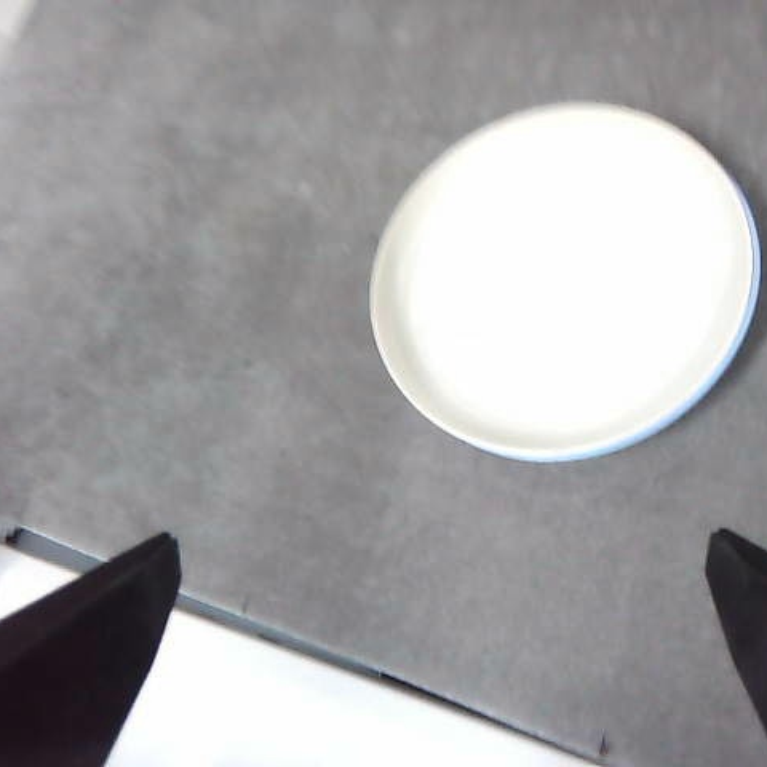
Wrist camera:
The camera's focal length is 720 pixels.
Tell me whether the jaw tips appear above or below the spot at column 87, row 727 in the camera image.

above

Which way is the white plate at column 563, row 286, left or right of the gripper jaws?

right

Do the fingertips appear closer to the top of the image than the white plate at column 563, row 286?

no

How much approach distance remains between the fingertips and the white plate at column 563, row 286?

294 mm

